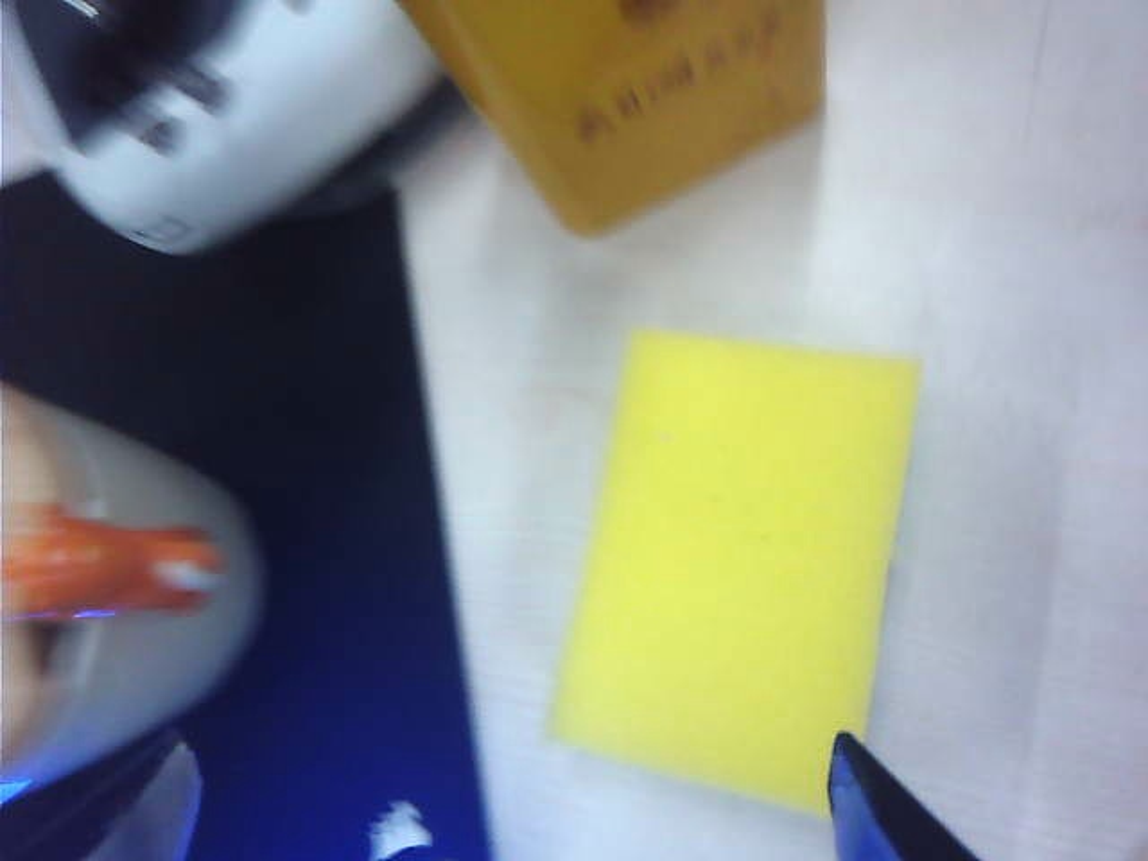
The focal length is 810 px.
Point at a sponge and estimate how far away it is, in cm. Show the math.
Position in the image: (723, 646)
Opposite edges: (696, 777), (789, 346)
Span in pixels = √((789 - 696)² + (777 - 346)²) = 441 px
Real span ≈ 9.7 cm
Depth = focal length · real span / span in pixels = 810 · 9.7 / 441 = 17.8 cm
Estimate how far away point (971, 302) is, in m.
0.205
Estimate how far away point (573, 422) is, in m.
0.229
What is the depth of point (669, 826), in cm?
20.4
